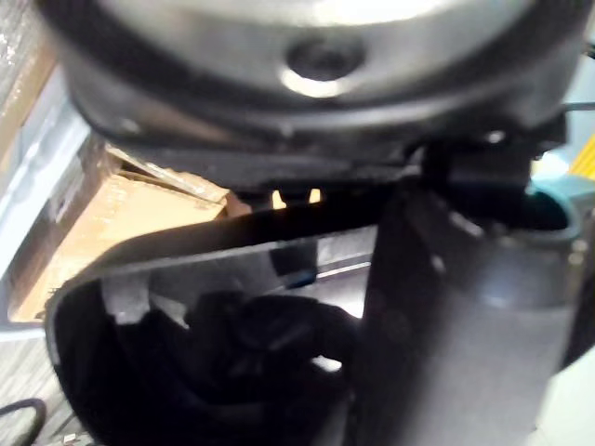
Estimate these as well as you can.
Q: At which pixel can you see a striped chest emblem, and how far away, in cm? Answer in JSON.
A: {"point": null, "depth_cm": null}
